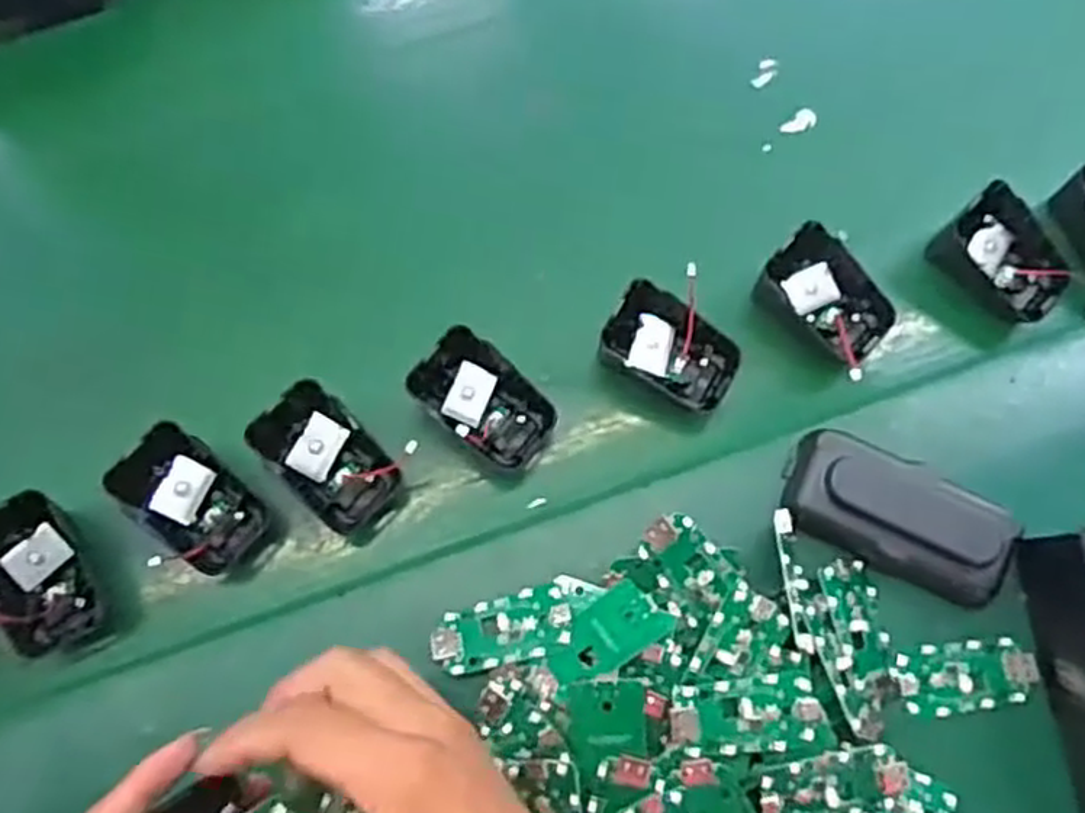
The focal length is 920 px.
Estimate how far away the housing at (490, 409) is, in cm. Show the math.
Endpoints: (431, 352), (540, 452)
True size: about 7.2 cm
Size in pixels = sqrt((540 - 431)^2 + (452 - 352)^2) = 148 px
Distance = focal length * true size / size in pixels = 920 * 7.2 / 148 = 44.8 cm
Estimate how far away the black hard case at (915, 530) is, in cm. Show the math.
Endpoints: (788, 470), (1009, 564)
True size: about 11.4 cm
Size in pixels = sqrt((1009 - 788)^2 + (564 - 470)^2) = 240 px
Distance = focal length * true size / size in pixels = 920 * 11.4 / 240 = 43.7 cm
